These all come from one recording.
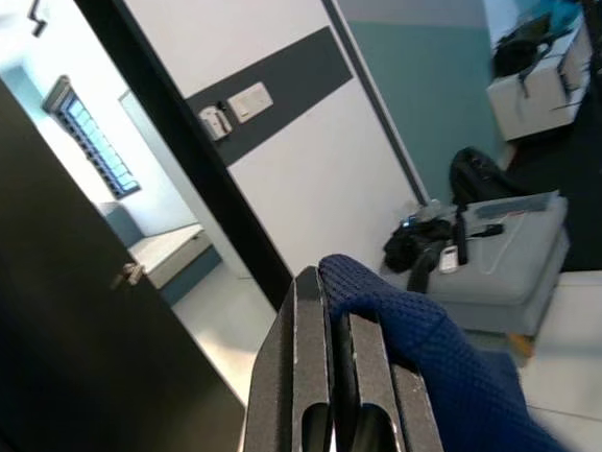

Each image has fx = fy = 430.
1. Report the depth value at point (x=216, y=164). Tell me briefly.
Looks like 110.7 centimeters.
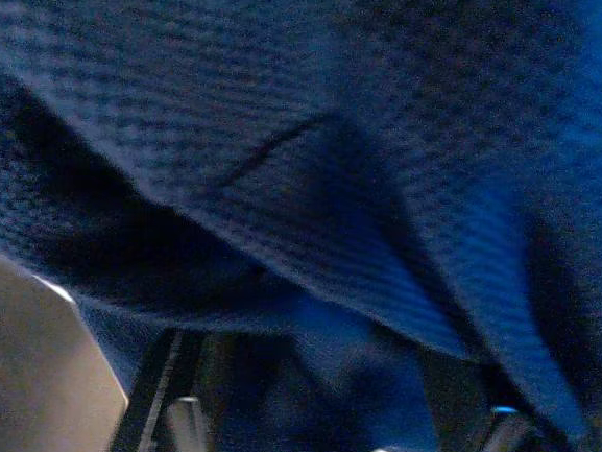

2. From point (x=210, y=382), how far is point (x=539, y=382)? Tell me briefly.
5.5 centimeters or so.
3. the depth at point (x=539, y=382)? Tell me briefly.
Estimated at 7.1 centimeters.
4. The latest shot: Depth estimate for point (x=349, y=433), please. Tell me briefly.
Maybe 10.2 centimeters.
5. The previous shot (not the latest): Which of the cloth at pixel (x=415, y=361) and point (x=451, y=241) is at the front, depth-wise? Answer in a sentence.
The cloth at pixel (x=415, y=361) is the nearer one.
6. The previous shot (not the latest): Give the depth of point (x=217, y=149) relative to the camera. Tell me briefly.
Maybe 112.0 centimeters.
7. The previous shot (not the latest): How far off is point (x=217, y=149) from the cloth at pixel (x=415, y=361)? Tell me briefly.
Straight line: 109.4 centimeters.
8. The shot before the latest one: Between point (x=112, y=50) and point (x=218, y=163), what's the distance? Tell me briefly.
About 38.7 centimeters, straight-line.
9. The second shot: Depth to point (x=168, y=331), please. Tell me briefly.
7.1 centimeters, roughly.
